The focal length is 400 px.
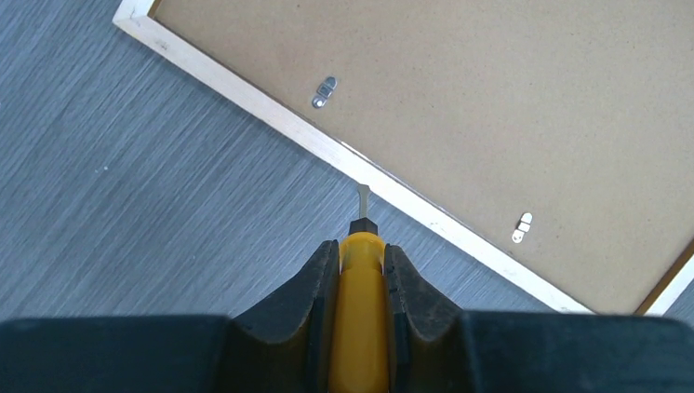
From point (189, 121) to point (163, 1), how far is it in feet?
0.238

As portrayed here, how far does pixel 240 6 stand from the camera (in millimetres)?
251

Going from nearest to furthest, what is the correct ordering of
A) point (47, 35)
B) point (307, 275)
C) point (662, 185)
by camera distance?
1. point (307, 275)
2. point (47, 35)
3. point (662, 185)

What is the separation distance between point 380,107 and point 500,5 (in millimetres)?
102

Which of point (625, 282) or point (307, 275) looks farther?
point (625, 282)

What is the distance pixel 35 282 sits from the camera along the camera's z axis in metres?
0.289

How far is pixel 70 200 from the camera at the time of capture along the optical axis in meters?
0.278

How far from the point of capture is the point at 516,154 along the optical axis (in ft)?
0.912

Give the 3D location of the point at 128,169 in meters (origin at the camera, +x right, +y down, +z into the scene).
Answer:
(-0.146, -0.018, 0.276)

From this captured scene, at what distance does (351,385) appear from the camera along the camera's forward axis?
0.084 m

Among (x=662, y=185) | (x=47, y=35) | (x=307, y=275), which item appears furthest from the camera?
(x=662, y=185)

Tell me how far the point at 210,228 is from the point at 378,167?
125 millimetres

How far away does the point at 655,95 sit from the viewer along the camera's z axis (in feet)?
0.902

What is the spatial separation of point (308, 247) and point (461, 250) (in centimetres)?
11.4

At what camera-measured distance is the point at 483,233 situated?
0.289 meters

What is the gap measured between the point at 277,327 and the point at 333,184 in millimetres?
214

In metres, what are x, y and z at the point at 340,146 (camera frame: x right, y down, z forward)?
(-0.004, -0.034, 0.272)

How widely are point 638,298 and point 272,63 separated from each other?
1.096ft

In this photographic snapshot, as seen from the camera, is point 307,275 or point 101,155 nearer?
point 307,275

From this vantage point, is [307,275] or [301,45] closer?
[307,275]

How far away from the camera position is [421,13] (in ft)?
0.841

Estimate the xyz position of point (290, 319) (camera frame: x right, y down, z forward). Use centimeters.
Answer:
(-1.1, 2.4, 7.8)

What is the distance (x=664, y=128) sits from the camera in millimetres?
280
